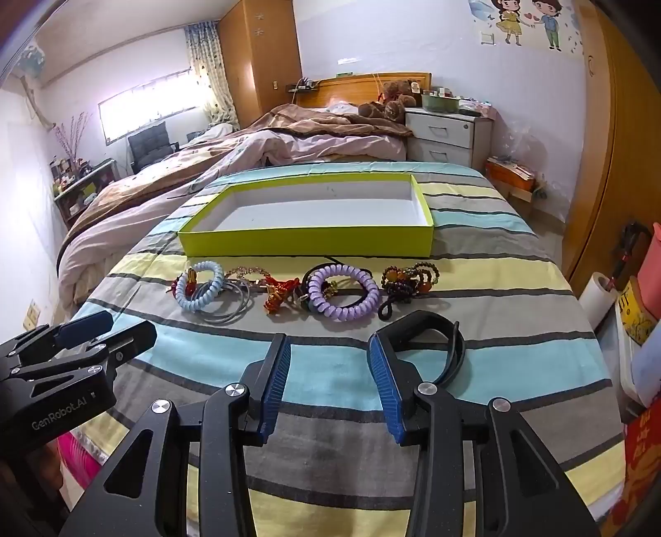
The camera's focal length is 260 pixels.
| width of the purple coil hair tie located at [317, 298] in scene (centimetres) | 5.4 |
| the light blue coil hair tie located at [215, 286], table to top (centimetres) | 1.9 |
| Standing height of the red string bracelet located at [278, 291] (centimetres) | 1.8 |
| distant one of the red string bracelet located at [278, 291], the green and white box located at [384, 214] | green and white box |
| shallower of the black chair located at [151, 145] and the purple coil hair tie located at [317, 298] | purple coil hair tie |
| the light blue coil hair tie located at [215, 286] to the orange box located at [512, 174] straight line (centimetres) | 150.9 |
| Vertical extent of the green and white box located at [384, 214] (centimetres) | 3.1 |
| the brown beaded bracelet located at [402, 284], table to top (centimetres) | 2.4 |
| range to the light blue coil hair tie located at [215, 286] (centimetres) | 20.4 |
